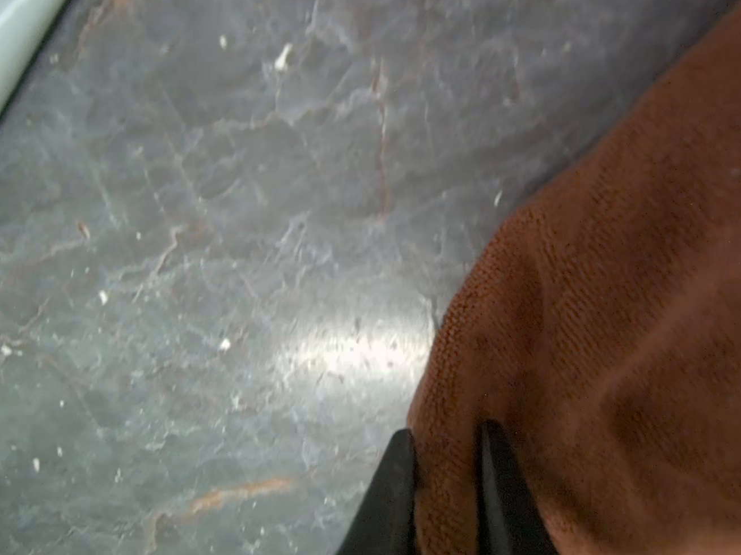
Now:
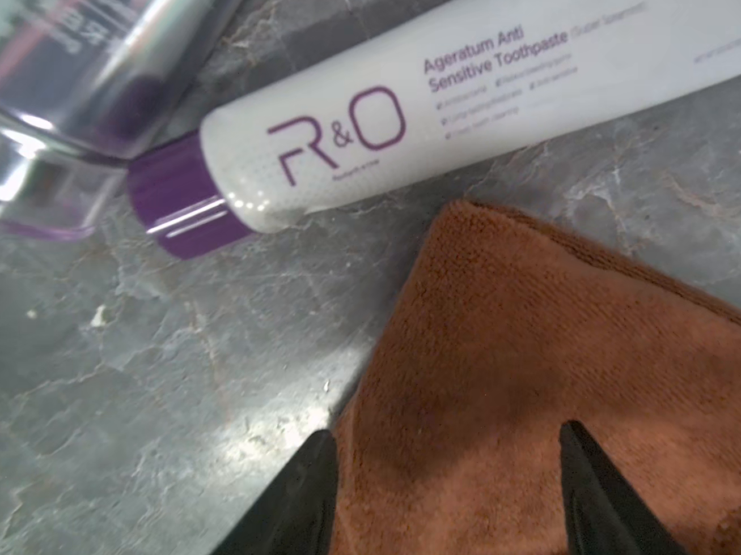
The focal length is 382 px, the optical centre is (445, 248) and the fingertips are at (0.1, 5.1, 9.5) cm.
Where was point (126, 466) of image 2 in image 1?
[273, 234]
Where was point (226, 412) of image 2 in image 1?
[382, 200]
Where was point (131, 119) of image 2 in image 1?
out of view
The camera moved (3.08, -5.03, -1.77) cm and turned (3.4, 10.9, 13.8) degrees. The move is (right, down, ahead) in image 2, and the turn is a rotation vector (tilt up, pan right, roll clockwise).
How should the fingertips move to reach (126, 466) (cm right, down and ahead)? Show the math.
Same point in image 1: (273, 234)
Lens distortion: small, but non-square pixels can throw off triangulation
Estimated depth ~ 12.9 cm
Right of the camera ~ -10.8 cm
Down from the camera ~ 6.9 cm
From the fingertips = (right, down, depth) - fingertips = (-10.8, 6.9, 12.9) - (0.1, 5.1, 9.5) = (-10.9, 1.8, 3.4) cm
Would the fingertips close on that exact spot? no
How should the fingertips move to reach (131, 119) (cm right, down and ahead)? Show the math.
Same point in image 1: out of view, so can't triangulate
Estimated depth ~ 9.4 cm
Right of the camera ~ -7.7 cm
Down from the camera ~ -3.0 cm
From the fingertips = (right, down, depth) - fingertips = (-7.7, -3.0, 9.4) - (0.1, 5.1, 9.5) = (-7.8, -8.1, -0.1) cm
Would the fingertips close on that exact spot? no
